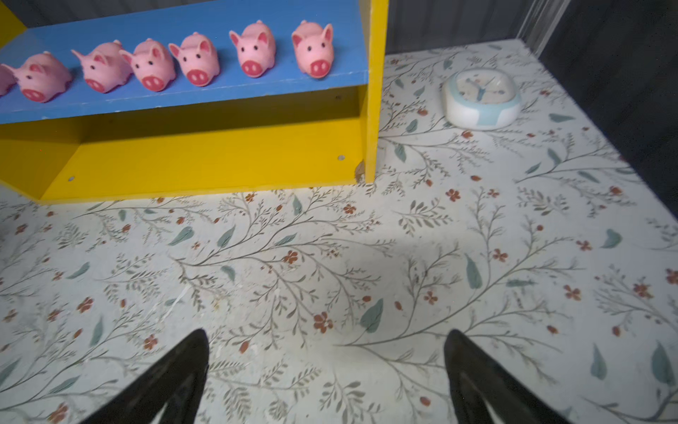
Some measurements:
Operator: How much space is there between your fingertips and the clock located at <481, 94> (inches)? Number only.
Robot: 15.1
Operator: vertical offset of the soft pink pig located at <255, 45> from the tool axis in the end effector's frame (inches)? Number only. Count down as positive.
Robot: -4.3
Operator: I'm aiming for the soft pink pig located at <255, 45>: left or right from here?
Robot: left
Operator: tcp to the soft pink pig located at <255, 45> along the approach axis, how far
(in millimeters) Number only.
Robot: 170
